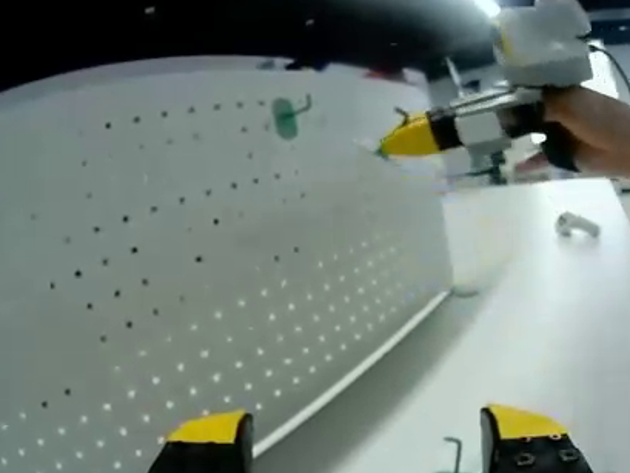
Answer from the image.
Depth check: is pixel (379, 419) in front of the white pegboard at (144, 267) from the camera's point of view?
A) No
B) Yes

A

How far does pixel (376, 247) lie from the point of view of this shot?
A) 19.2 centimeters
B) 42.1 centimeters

B

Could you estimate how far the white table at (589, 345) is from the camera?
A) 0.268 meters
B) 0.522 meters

A

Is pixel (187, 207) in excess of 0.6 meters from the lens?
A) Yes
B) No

B

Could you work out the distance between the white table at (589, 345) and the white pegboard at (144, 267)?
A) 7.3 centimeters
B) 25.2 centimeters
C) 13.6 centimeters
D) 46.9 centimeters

D

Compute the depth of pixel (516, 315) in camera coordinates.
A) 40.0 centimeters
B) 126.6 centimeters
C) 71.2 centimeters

A

